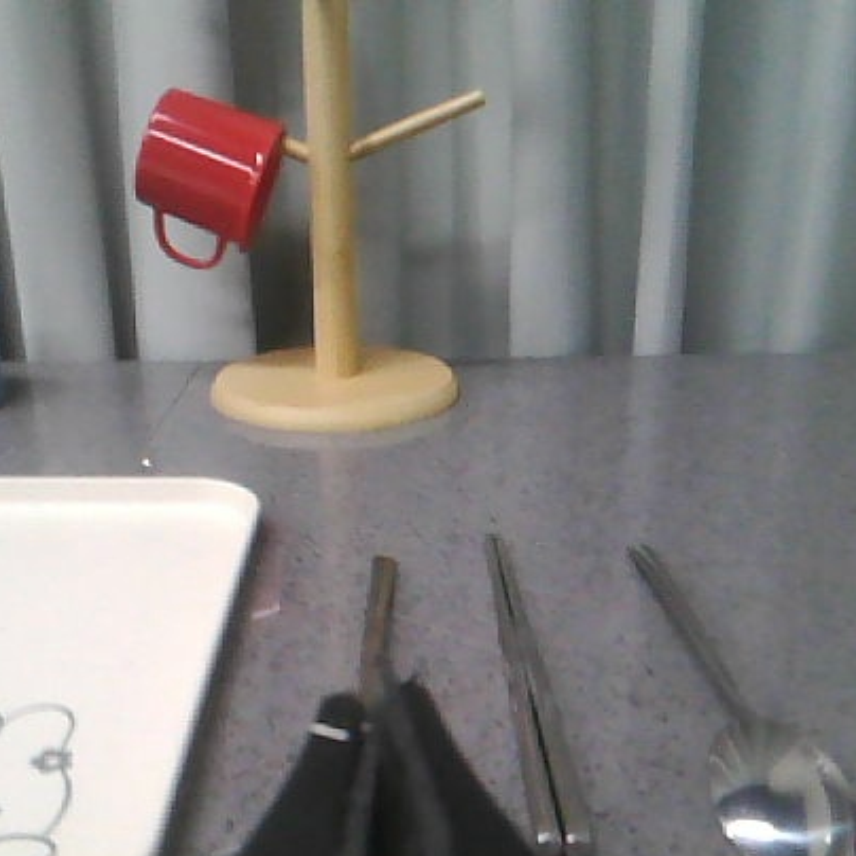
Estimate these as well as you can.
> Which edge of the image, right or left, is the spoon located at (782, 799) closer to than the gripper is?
right
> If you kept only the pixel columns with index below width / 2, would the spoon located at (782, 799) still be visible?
no
